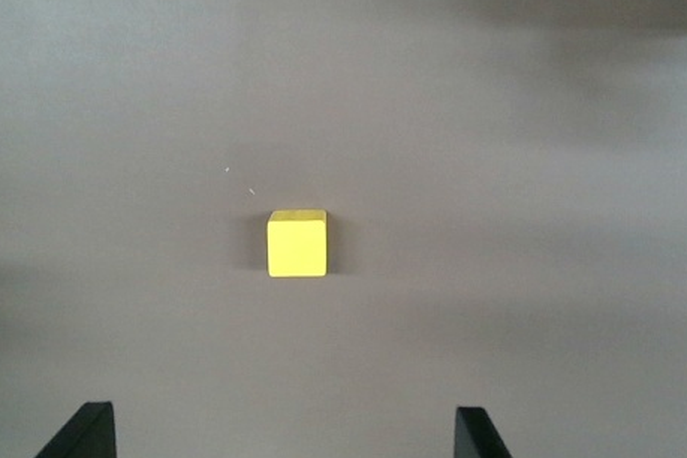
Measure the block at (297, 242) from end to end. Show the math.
True span ≈ 6.0 cm
Opposite edges: (297, 210), (297, 277)
Span in the image = 277 - 210 = 67 px
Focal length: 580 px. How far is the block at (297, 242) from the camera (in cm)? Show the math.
Depth = focal length * true span / span in the image = 580 * 6.0 / 67 = 51.9 cm
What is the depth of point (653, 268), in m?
0.551
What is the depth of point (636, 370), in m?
0.572
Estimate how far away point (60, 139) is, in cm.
53.2
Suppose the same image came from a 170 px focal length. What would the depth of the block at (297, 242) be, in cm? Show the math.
Depth = focal length * true span / span in the image = 170 * 6.0 / 67 = 15.2 cm
